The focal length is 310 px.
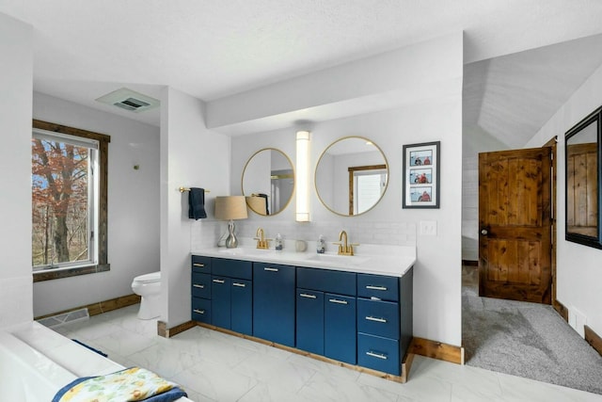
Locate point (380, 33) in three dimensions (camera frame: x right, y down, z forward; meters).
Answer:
(0.55, -1.16, 2.17)

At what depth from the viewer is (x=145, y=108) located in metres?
3.67

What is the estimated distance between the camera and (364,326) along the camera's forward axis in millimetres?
2320

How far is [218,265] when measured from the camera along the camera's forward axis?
10.2 feet

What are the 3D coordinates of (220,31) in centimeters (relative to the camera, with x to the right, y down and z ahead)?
(-55, -117, 215)

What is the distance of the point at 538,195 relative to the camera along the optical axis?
13.4 ft

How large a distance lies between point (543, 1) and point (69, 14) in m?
2.87

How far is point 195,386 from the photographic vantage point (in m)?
2.19

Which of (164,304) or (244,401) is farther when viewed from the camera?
(164,304)

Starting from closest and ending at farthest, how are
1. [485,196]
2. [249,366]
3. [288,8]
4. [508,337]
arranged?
[288,8], [249,366], [508,337], [485,196]

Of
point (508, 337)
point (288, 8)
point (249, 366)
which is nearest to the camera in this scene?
point (288, 8)

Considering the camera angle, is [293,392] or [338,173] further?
[338,173]

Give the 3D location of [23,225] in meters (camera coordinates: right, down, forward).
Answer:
(-1.79, 0.16, 2.01)

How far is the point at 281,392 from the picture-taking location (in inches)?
83.1

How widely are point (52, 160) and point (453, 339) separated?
4.35 metres

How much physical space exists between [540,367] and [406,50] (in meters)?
2.63

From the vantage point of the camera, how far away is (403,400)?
2.01 metres

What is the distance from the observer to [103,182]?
3.77m

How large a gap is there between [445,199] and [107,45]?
2.88 metres

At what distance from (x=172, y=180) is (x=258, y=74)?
1.31 m

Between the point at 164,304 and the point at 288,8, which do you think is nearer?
the point at 288,8

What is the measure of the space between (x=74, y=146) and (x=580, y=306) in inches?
221

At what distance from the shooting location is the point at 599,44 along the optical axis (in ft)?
7.64
